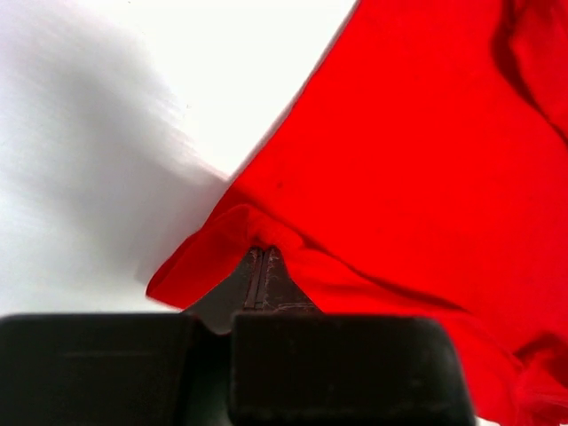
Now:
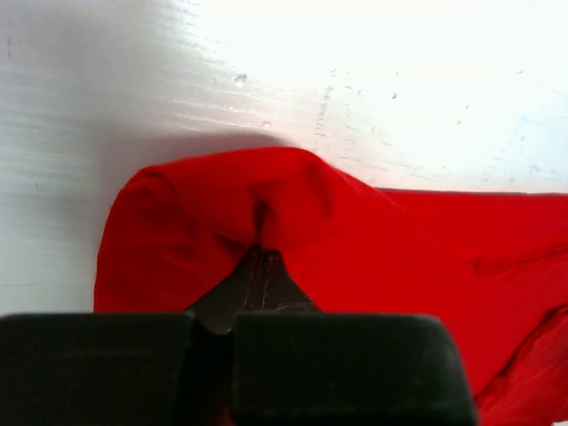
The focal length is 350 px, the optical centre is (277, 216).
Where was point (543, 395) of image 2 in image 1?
out of view
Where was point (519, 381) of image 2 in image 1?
out of view
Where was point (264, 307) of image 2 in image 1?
on the gripper
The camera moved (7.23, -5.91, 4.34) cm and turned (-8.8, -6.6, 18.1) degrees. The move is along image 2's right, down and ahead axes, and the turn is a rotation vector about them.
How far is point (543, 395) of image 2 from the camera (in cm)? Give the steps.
Match in image 1: out of view, so can't triangulate
Estimated depth ≈ 40.9 cm
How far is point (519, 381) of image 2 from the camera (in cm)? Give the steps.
Match in image 1: out of view, so can't triangulate
Estimated depth ≈ 35.8 cm
